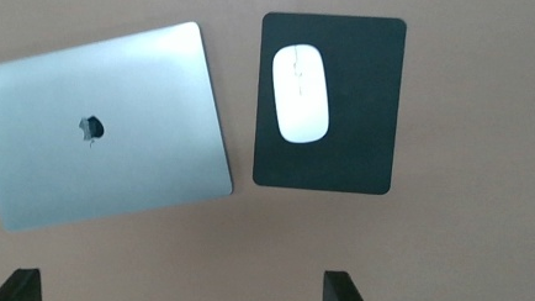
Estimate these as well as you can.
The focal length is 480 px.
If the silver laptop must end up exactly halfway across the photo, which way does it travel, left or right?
right
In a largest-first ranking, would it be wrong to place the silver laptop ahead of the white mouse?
no
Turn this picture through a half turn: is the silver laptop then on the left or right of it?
right
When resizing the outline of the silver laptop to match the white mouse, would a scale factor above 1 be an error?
yes
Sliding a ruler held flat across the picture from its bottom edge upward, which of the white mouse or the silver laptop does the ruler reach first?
the silver laptop
